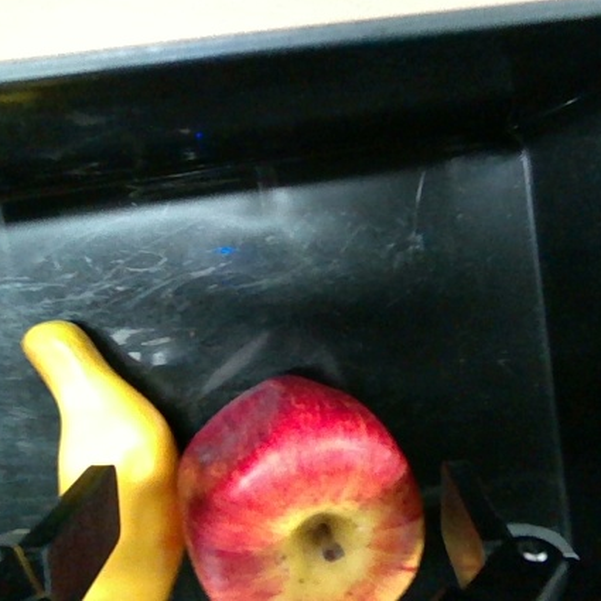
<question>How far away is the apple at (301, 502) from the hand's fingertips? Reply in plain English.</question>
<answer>2.6cm in a straight line.</answer>
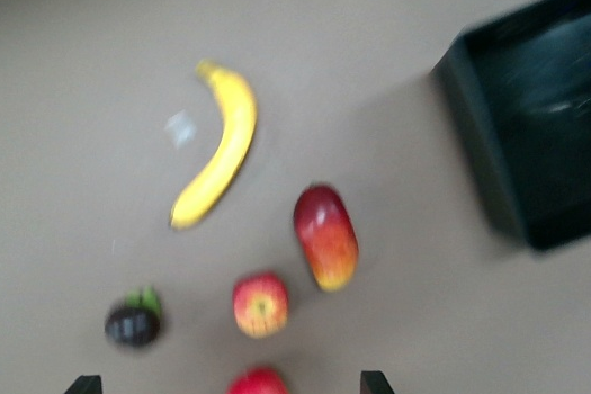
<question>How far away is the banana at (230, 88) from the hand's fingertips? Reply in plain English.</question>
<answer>39.0cm in a straight line.</answer>
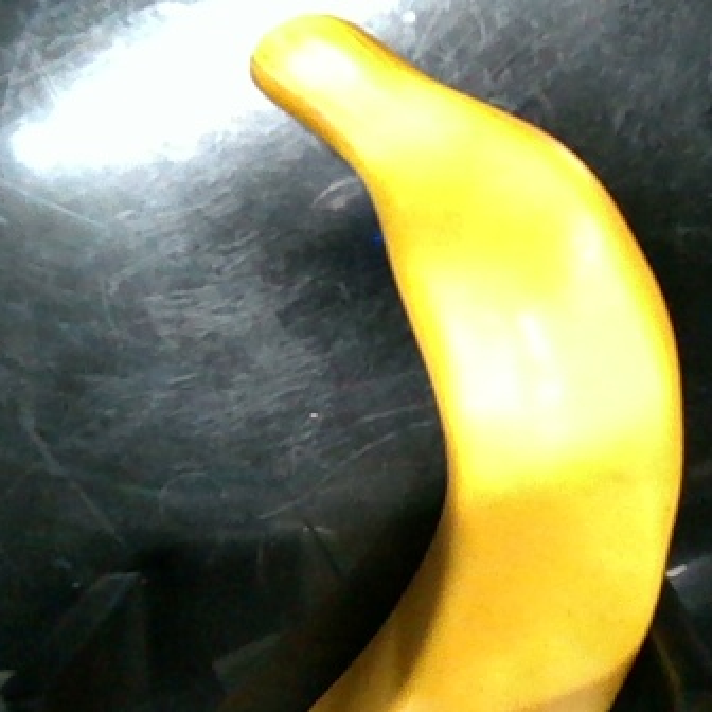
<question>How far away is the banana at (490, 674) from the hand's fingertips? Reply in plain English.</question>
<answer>4.5cm in a straight line.</answer>
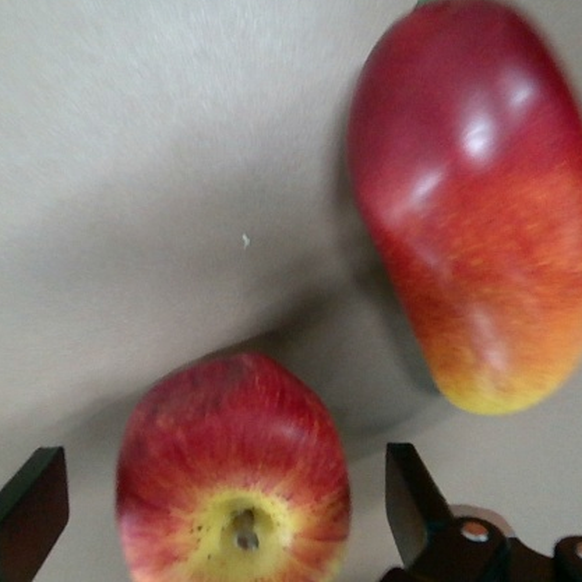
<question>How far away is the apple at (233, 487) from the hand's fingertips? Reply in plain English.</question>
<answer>2.3cm in a straight line.</answer>
